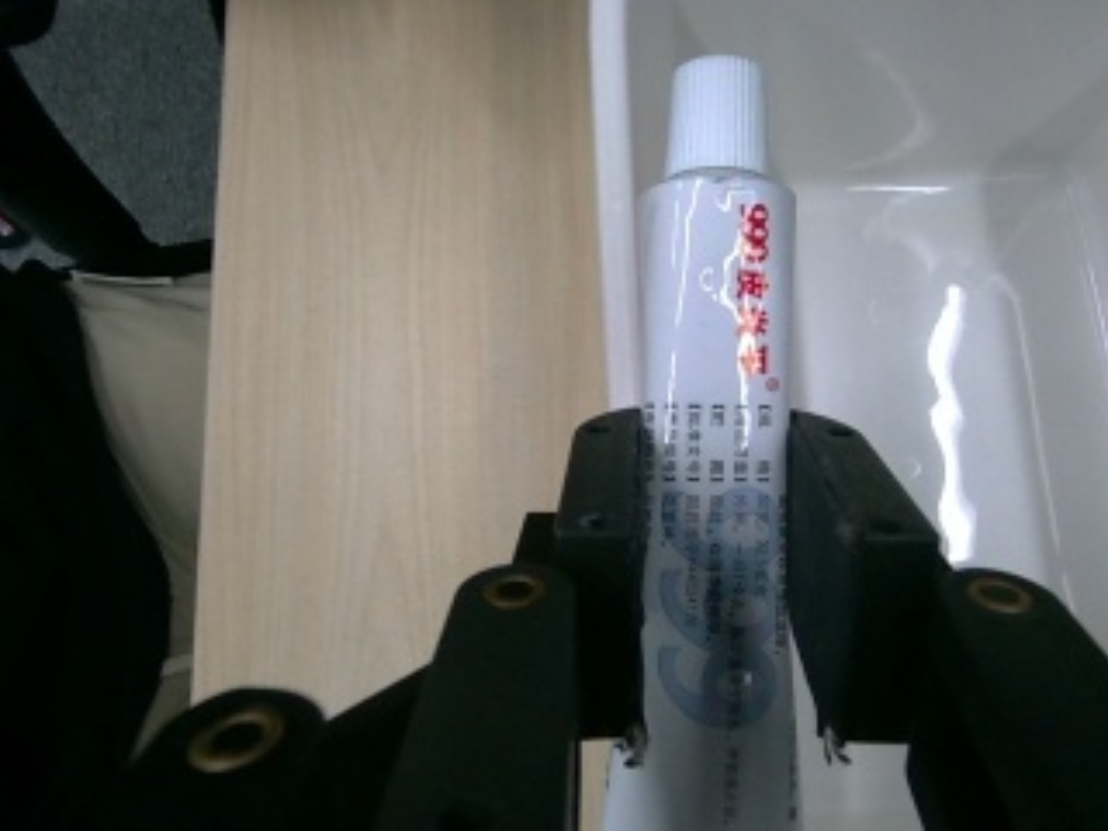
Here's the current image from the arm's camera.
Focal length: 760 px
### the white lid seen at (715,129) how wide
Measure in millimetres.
14 millimeters

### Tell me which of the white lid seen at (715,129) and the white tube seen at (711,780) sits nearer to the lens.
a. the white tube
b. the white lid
a

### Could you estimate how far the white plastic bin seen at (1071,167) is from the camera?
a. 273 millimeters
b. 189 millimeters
a

